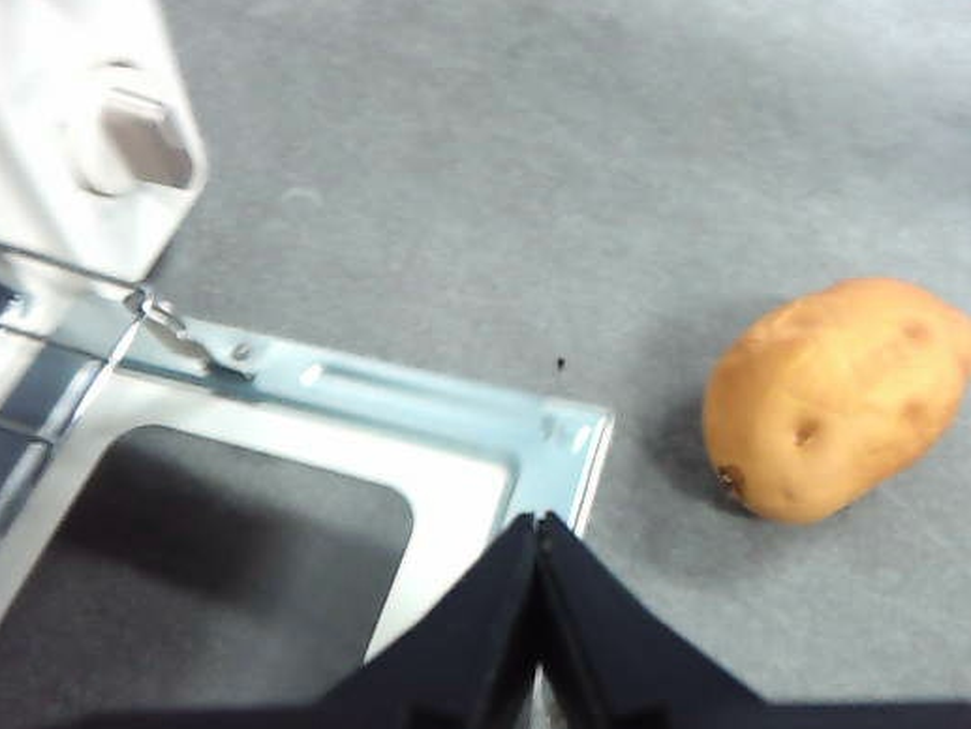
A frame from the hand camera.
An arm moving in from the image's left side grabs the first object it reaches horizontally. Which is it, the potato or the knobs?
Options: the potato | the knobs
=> the knobs
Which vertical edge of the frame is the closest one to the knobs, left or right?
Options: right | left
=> left
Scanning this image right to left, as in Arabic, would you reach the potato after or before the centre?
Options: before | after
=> before
